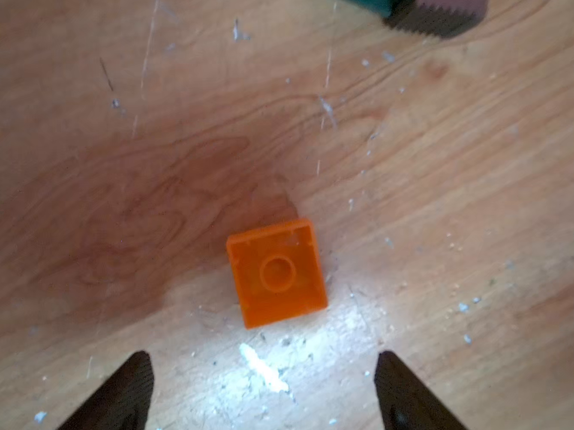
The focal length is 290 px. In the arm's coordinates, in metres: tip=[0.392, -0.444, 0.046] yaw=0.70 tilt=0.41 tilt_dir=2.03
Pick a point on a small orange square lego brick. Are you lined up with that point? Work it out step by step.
Small orange square lego brick: pixel (277, 273)
Going straight down, the gripper lands at: (256, 328)
Error right in the image ~ 0.006 m
Error up in the image ~ 0.026 m
Image right, in the arm's axes = (cos(yaw), sin(yaw)) = (cos(0.70), sin(0.70)) = (0.765, 0.644)
Image up, in the arm's axes = (-sin(yaw), cos(yaw)) = (-0.644, 0.765)
Move = error right * image right + error up * image up = 0.006 * (0.765, 0.644) + 0.026 * (-0.644, 0.765) = (-0.012, 0.024) m
Goal = tip + move = (0.392, -0.444) + (-0.012, 0.024) = (0.380, -0.420) m
Distance to move = sqrt((-0.012)**2 + 0.024**2) = 0.027 m
Lined up (within 0.02 m)? 0.027 >= 0.02, so no
